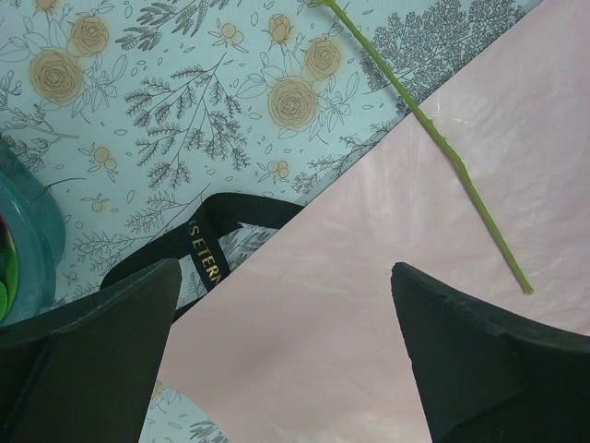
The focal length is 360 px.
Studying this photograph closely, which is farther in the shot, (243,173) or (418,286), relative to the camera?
(243,173)

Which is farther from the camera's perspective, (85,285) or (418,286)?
(85,285)

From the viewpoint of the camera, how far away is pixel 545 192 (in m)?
0.302

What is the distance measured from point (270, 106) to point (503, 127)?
18.8 centimetres

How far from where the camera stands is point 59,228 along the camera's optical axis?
28.9cm

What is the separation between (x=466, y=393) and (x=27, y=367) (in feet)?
0.310

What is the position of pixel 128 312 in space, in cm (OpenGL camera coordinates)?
(-4.5, -2.5, -10.3)

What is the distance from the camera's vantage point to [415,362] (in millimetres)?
122

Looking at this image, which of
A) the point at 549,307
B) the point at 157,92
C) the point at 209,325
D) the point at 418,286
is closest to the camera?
the point at 418,286

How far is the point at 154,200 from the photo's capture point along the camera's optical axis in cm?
29.5

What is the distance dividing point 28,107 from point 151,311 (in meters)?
0.252

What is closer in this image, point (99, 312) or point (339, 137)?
point (99, 312)

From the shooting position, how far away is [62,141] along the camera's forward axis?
28.3 cm

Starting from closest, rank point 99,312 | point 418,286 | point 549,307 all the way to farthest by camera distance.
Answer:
point 99,312, point 418,286, point 549,307

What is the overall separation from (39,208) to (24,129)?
62 mm

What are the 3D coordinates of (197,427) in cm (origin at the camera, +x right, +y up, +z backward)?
(-8.6, -19.3, -34.1)

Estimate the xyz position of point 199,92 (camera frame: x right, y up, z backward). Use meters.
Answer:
(-0.068, 0.102, -0.279)

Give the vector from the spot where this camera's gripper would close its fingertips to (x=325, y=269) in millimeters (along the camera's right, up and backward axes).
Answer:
(33, -19, -154)

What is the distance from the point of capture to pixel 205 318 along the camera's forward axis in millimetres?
303

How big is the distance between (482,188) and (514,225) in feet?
0.151

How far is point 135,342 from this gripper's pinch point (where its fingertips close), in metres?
0.063

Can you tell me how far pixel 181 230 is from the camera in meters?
0.299

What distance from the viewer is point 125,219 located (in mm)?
297

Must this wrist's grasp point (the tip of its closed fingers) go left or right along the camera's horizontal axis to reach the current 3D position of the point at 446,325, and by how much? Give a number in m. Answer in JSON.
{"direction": "right", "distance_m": 0.045}

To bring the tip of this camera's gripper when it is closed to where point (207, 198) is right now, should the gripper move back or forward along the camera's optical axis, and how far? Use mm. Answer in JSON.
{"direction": "forward", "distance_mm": 135}

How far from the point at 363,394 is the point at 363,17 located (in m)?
0.325

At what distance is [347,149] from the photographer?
0.293 metres
